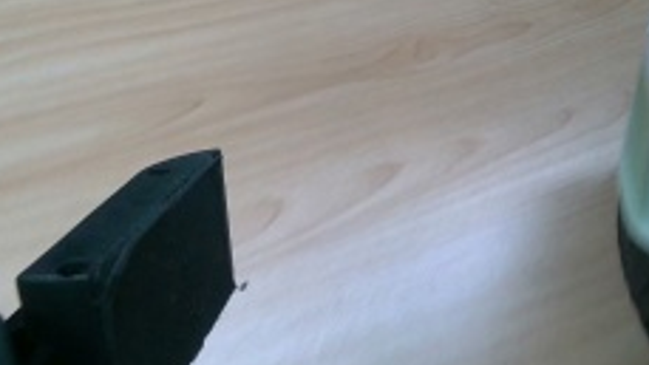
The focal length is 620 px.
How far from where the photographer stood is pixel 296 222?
0.259 metres

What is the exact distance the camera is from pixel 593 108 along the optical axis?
295 millimetres

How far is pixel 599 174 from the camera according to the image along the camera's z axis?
0.906ft

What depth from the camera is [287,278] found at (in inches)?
9.65

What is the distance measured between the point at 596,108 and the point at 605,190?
4.8 centimetres

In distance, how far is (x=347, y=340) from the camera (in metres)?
0.235

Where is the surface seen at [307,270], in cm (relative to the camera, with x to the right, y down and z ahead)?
(-0.6, 3.4, 24.8)

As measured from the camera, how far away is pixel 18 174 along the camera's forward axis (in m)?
0.250

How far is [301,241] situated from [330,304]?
29mm

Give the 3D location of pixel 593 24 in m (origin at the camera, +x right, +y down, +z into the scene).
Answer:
(0.151, -0.089, 0.325)

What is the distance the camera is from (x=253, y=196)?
0.866 feet

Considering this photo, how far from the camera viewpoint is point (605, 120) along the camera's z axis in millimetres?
292

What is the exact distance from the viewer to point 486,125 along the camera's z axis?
28.9 cm

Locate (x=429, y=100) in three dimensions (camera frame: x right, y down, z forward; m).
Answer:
(0.052, -0.040, 0.297)
